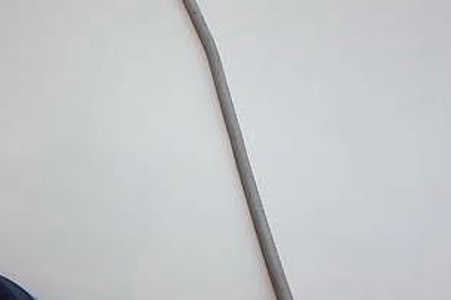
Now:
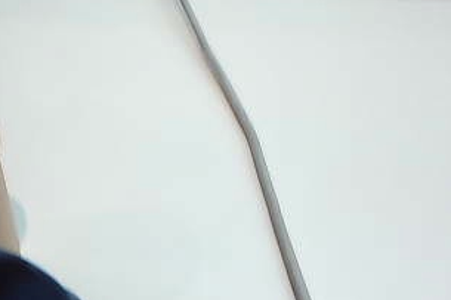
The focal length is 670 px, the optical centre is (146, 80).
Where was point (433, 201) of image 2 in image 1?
[404, 127]
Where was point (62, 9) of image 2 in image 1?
out of view
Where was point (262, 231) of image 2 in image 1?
[226, 168]
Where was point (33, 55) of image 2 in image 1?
out of view
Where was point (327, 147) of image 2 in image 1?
[293, 59]
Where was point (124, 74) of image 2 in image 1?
out of view
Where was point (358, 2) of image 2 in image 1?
out of view
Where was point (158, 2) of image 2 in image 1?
out of view
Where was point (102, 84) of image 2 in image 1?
out of view
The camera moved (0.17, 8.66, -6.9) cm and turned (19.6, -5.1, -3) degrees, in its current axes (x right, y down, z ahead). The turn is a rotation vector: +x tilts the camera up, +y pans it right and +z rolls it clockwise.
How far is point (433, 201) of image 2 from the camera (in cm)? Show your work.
Same point in image 1: (404, 127)
Lens distortion: small
Without the rotation = (404, 127) rotated by (-19.6, 5.1, 3) degrees = (495, 398)
Shift in y = 398 − 201 = 197 px
Pixels from centre = 398 − 80 = 318 px
Depth = (focal length × move down − pixels from centre × move ahead) ÷ shift = (670 × 8.66 − 318 × (-6.9)) ÷ 197 = (5802.2 − (-2194.2)) ÷ 197 = 7996.4 ÷ 197 = 40.6 cm
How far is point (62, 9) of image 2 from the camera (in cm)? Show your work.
Same point in image 1: out of view, so can't triangulate
Depth by eye ≈ 66.9 cm
